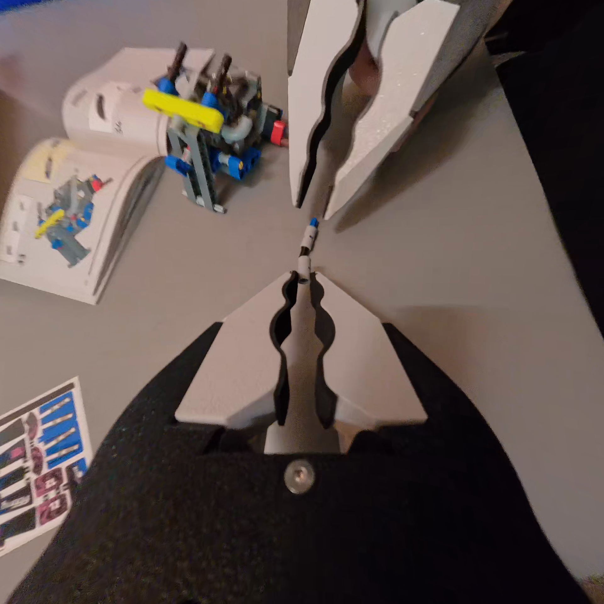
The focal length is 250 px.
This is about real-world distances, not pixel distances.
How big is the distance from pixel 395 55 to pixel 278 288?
12.1 cm

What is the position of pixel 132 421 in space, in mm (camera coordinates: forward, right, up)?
(63, -42, -30)

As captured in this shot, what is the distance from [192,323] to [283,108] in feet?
0.643

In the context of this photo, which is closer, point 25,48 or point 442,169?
point 442,169

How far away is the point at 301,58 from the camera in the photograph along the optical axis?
129mm

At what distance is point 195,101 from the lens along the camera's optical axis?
6.00 inches

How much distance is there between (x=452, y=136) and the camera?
0.626 feet

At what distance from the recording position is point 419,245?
6.72 inches

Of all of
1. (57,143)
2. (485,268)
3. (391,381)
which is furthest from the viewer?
(57,143)

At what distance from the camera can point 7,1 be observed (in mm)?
309

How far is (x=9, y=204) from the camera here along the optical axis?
0.205 metres

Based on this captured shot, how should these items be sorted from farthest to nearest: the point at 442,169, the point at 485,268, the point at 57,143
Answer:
the point at 57,143 → the point at 442,169 → the point at 485,268

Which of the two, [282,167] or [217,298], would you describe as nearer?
[217,298]

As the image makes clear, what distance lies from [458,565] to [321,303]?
0.080 metres

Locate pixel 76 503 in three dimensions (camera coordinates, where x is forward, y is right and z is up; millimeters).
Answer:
(49, -44, -39)

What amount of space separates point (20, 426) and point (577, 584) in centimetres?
26.5

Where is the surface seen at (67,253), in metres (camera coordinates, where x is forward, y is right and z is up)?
(0.192, -0.178, 0.037)

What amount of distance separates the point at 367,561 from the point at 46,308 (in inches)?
10.03

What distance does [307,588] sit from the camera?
3.8 centimetres

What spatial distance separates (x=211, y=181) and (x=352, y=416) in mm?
180

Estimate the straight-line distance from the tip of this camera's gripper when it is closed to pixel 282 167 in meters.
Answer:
0.106

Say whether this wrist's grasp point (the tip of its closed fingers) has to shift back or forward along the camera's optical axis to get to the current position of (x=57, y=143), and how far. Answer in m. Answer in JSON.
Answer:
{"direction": "forward", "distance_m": 0.061}

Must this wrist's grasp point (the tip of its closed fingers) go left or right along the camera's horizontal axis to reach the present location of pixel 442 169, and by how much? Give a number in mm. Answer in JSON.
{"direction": "right", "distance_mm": 102}

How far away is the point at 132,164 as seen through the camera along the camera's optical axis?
7.84 inches

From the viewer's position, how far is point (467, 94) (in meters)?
0.199

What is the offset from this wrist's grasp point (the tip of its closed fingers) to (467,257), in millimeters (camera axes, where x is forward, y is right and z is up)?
(12, 108, 14)

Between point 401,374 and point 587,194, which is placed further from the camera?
point 587,194
